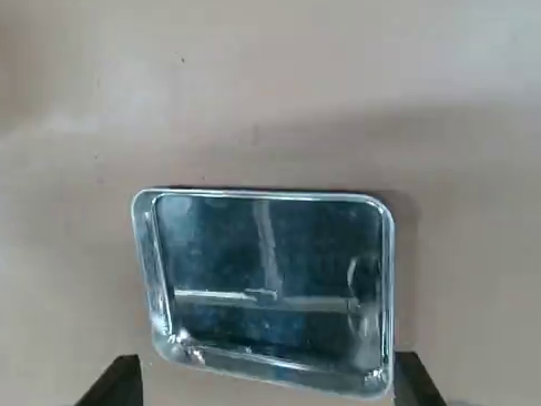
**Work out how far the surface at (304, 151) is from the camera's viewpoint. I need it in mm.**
~385 millimeters

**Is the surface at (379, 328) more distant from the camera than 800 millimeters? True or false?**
False

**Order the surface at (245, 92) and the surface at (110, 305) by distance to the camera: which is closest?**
The surface at (245, 92)

